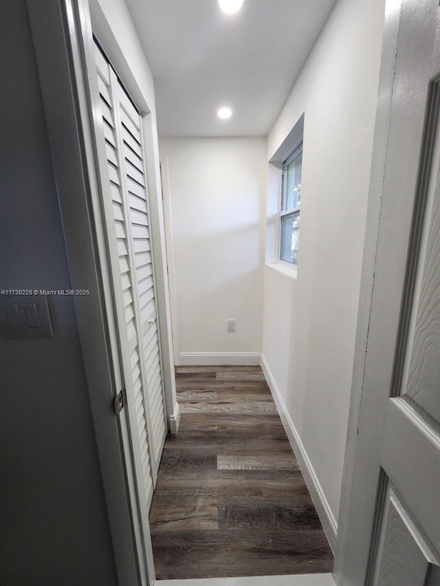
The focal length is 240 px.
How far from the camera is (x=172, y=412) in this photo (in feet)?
5.80

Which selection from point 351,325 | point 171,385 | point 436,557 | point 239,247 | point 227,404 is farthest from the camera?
point 239,247

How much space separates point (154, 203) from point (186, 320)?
147 centimetres

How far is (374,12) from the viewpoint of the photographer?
2.44ft

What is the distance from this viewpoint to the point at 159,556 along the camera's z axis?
3.55ft

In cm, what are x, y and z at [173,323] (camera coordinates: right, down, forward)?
(-51, 33, 262)

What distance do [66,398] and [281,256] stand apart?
214 centimetres

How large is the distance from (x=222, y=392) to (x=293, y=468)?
2.92 ft

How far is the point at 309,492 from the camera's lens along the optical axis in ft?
4.39

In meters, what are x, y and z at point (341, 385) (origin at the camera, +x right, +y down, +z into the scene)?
(0.52, 0.39, 1.01)

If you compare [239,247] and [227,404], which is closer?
[227,404]

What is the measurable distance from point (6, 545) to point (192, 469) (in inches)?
36.5

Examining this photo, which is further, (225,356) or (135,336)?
(225,356)

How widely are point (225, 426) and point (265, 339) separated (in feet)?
3.31

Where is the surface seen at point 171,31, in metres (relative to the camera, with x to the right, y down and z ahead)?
(-0.22, -1.20, 1.09)

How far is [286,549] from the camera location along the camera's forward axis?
1.10 meters

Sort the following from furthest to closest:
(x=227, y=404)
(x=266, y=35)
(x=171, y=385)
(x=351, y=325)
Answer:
(x=227, y=404), (x=171, y=385), (x=266, y=35), (x=351, y=325)

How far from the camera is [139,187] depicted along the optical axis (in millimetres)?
1309

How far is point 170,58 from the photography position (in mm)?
1258

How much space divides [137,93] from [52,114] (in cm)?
88

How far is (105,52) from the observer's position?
35.3 inches

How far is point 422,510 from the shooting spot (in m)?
0.45

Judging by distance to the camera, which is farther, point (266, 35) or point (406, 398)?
point (266, 35)
